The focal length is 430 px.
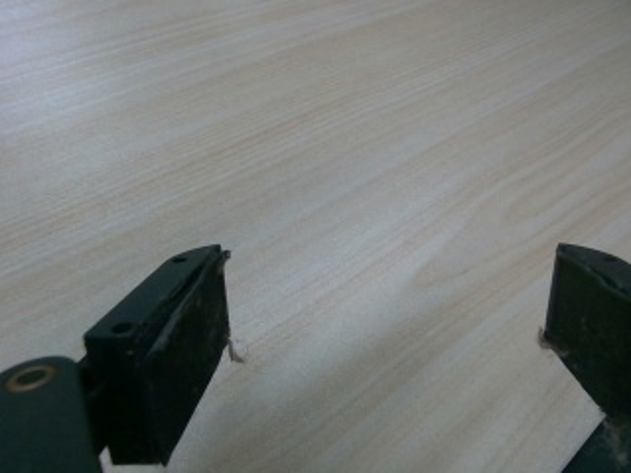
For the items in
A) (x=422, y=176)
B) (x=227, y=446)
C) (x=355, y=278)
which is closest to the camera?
(x=227, y=446)

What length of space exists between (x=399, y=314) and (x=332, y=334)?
0.028m

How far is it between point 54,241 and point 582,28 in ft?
1.242

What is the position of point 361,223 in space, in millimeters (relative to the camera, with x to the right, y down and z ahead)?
(21, -6, 189)

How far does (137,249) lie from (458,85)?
201 millimetres

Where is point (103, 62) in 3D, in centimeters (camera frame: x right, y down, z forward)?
(-10.8, -9.0, 22.9)

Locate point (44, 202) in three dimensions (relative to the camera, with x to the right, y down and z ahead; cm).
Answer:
(-10.7, -1.4, 18.0)

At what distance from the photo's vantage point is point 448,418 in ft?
0.483

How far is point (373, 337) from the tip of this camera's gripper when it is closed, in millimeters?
57

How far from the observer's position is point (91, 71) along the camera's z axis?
225mm

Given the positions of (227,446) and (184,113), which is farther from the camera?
(184,113)

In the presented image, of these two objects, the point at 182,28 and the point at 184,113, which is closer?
the point at 184,113

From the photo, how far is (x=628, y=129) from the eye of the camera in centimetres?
25.0

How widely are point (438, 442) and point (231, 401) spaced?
0.071 m

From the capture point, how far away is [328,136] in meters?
0.217

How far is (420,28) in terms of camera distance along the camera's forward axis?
0.931ft

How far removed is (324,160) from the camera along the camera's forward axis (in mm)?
207

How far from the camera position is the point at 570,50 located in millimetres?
295

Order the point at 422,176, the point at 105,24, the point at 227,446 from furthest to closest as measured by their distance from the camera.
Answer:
1. the point at 105,24
2. the point at 422,176
3. the point at 227,446

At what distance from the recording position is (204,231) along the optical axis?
0.587ft

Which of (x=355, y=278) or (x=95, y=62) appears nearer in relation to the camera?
(x=355, y=278)

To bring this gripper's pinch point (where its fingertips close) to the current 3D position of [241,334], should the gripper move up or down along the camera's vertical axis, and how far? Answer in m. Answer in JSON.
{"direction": "down", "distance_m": 0.028}

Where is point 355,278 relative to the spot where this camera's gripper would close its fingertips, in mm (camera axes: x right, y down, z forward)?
(-3, 10, 62)

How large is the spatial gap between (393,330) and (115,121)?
0.158 metres

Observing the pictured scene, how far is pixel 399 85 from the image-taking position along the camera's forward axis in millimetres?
246

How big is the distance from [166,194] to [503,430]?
0.162 metres

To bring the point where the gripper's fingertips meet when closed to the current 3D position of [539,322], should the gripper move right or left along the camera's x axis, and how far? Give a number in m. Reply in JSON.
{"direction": "right", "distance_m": 0.073}
